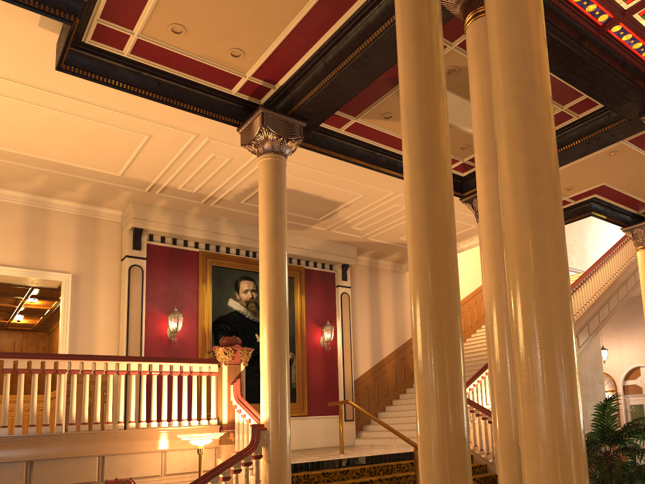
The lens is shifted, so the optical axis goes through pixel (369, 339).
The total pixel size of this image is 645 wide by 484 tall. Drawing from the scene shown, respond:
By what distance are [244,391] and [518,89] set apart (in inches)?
214

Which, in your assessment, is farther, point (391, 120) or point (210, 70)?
point (391, 120)

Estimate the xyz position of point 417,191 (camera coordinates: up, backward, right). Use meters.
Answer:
(1.03, -3.81, 0.35)

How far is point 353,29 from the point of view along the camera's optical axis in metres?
5.79

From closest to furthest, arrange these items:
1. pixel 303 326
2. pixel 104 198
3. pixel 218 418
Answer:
pixel 218 418
pixel 104 198
pixel 303 326

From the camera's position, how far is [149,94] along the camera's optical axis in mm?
6387

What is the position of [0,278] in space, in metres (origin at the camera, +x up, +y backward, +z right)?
(1.05, -9.49, -6.34)

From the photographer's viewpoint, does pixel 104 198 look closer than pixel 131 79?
No

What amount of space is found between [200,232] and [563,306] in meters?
9.30

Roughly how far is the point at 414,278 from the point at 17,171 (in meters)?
8.15

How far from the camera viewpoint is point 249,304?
11.8 metres

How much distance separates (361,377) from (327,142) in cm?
697

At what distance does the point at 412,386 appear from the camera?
14795mm

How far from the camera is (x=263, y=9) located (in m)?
5.52

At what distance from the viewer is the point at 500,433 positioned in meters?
4.14

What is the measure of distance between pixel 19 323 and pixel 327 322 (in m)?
7.39

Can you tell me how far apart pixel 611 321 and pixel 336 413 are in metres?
11.1

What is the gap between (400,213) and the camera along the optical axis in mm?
11445

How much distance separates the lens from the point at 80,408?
9707mm

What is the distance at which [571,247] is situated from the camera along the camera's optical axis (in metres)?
21.0

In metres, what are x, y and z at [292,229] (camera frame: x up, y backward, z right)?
(2.42, -12.06, -1.64)

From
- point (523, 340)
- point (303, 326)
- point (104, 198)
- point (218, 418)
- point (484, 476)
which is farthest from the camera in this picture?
point (303, 326)

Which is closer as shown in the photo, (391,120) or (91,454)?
(91,454)
